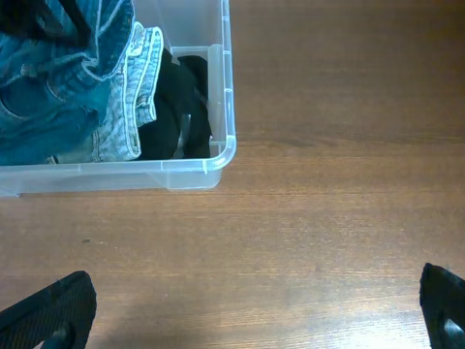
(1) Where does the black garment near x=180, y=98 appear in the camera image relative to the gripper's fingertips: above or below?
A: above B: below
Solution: A
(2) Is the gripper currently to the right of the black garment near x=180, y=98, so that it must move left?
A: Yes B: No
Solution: A
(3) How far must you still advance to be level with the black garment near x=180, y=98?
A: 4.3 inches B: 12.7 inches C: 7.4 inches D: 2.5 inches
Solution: B
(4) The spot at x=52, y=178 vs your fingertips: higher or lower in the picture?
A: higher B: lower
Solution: A
